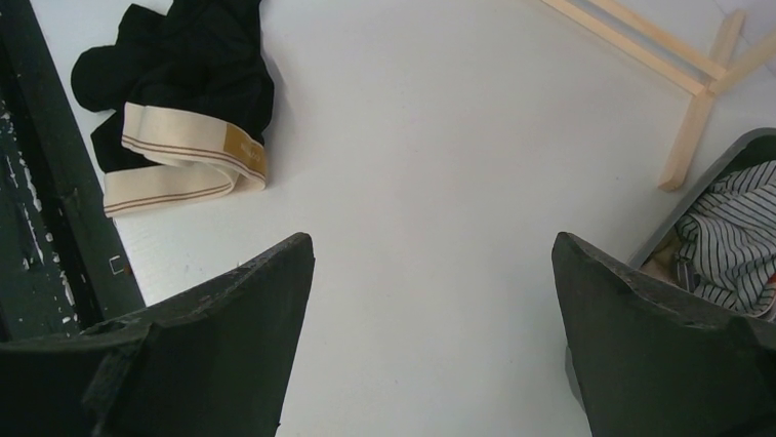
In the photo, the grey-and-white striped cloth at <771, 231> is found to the right of the gripper.
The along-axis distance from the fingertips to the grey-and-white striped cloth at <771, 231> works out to 11.5 centimeters.
